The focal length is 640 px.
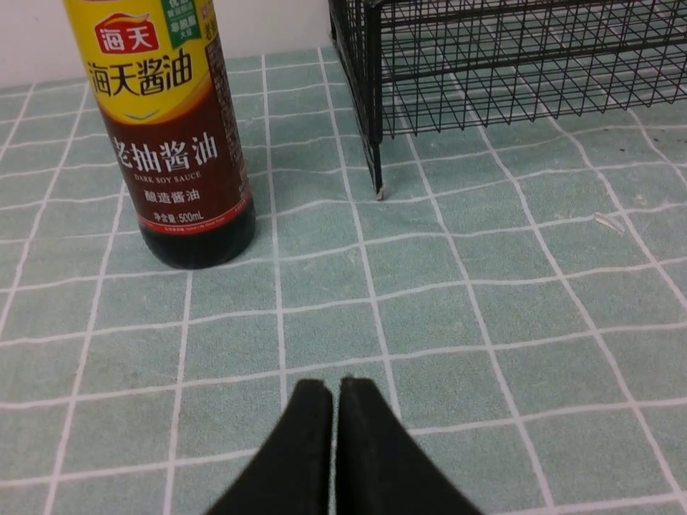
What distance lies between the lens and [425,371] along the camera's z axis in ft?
0.91

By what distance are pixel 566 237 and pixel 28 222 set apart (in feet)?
0.99

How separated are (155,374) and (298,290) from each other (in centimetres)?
7.9

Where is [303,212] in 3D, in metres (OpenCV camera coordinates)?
(-0.023, -0.026, 0.370)

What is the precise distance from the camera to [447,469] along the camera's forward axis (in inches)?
9.49

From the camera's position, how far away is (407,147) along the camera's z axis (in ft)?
1.36

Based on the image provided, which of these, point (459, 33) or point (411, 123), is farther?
point (459, 33)

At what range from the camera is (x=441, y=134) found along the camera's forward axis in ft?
1.40

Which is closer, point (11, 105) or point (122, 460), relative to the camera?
point (122, 460)

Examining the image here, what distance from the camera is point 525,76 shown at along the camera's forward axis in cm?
47.1

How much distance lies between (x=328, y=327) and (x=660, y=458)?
0.466ft

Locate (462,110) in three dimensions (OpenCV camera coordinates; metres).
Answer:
(0.081, -0.100, 0.447)

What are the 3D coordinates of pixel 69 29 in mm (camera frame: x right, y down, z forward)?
(-215, -179, 505)

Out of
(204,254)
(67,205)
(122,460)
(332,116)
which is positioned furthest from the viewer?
(332,116)

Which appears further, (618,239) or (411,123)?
(411,123)

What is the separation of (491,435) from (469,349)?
4.4 cm

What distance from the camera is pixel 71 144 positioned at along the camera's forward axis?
0.44 m

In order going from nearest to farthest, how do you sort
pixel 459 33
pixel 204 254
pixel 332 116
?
pixel 204 254 < pixel 332 116 < pixel 459 33

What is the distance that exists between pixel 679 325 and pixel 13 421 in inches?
11.37

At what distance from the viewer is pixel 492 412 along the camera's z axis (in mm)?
259

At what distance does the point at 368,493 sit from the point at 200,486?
0.18 meters

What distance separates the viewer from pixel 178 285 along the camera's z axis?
0.33 metres

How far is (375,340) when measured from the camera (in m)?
0.29
